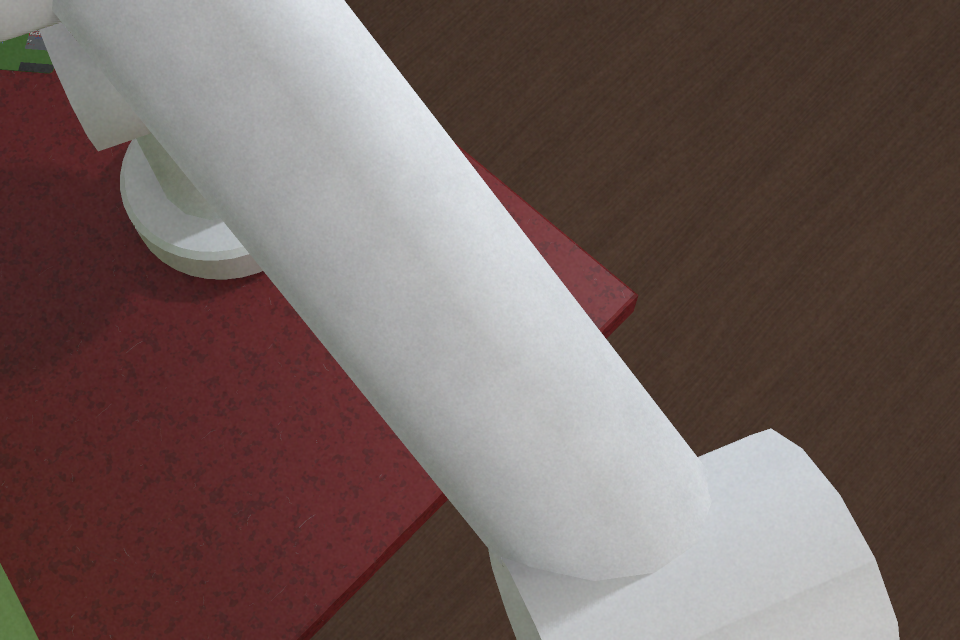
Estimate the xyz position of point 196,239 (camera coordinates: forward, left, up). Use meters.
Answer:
(0.692, 0.171, 0.049)

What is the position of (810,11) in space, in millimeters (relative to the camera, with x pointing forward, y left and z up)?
(1923, -556, 519)

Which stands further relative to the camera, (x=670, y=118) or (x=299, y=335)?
(x=670, y=118)

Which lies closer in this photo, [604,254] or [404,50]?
[604,254]

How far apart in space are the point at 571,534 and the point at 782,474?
0.07 meters

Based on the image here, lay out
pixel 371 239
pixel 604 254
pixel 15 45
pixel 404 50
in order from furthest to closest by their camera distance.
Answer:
1. pixel 404 50
2. pixel 604 254
3. pixel 15 45
4. pixel 371 239

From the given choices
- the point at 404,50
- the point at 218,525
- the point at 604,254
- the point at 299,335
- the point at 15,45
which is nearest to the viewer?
the point at 218,525

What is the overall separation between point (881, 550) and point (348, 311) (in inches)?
55.28

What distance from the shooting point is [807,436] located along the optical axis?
5.360ft

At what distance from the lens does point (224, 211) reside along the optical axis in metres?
0.34

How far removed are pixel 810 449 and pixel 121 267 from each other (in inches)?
45.72

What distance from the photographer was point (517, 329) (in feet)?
1.10

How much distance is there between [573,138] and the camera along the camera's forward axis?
1827 mm

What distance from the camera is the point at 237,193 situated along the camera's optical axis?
0.33 meters

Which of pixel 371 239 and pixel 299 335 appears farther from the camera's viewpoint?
pixel 299 335

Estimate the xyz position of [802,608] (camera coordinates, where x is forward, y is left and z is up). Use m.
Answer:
(0.340, -0.096, -0.086)

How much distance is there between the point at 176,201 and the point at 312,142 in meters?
0.39

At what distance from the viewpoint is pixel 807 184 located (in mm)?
1794

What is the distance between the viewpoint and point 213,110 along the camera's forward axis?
0.32m

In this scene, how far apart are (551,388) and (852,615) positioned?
113 millimetres

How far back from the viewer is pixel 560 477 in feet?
1.11

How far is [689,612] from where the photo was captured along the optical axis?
0.34m

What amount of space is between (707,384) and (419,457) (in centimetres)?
135.4
